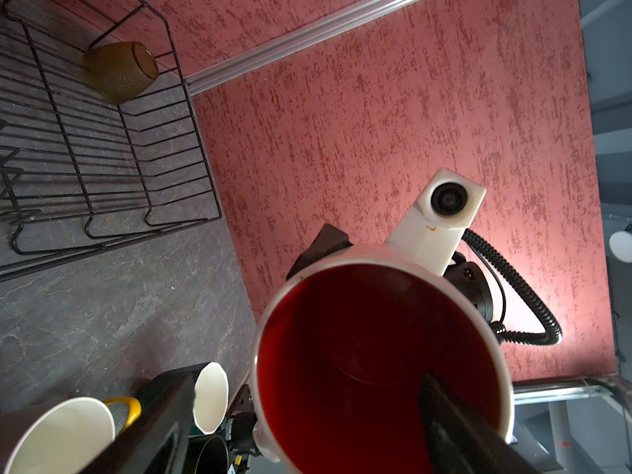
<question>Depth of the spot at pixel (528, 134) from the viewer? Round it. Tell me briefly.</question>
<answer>The spot at pixel (528, 134) appears at a camera distance of 67 centimetres.</answer>
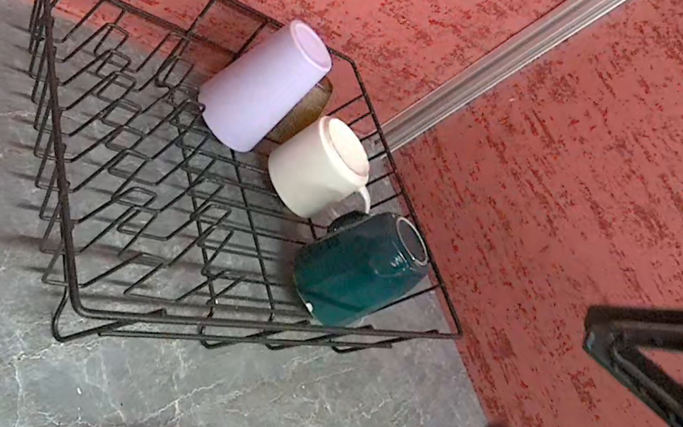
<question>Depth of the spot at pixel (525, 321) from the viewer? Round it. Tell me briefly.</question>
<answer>The spot at pixel (525, 321) appears at a camera distance of 95 centimetres.</answer>
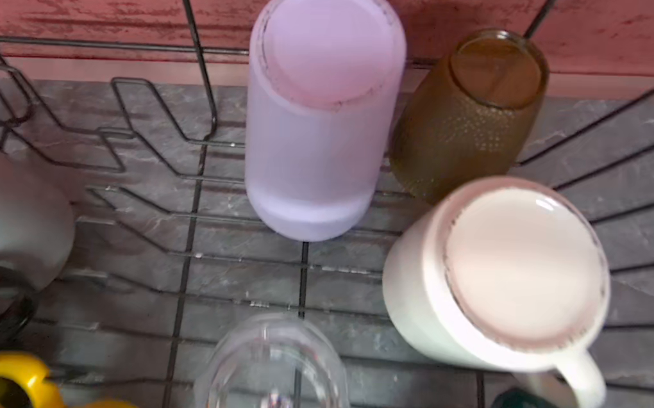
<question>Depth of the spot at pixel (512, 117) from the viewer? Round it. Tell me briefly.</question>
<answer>The spot at pixel (512, 117) appears at a camera distance of 23 centimetres.</answer>
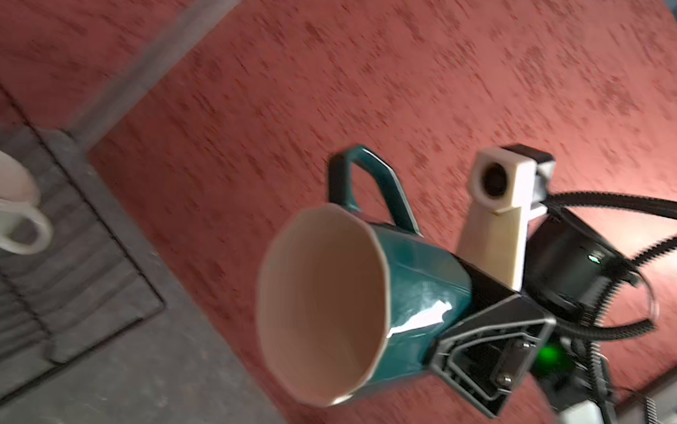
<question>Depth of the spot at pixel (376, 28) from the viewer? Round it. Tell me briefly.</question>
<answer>The spot at pixel (376, 28) appears at a camera distance of 72 centimetres.</answer>
